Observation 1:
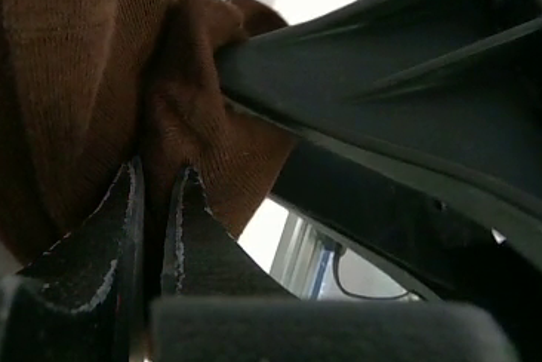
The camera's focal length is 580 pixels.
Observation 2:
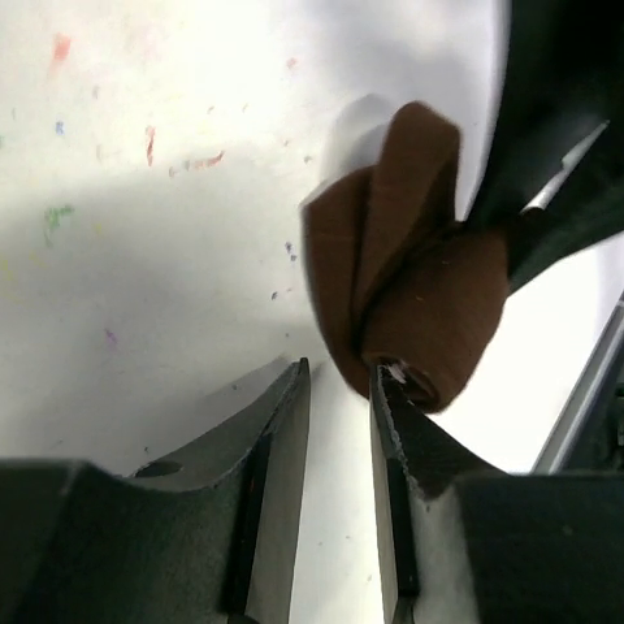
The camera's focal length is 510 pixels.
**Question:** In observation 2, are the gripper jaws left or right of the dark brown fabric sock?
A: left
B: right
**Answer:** A: left

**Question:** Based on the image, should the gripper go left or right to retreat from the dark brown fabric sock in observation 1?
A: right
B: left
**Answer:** A: right

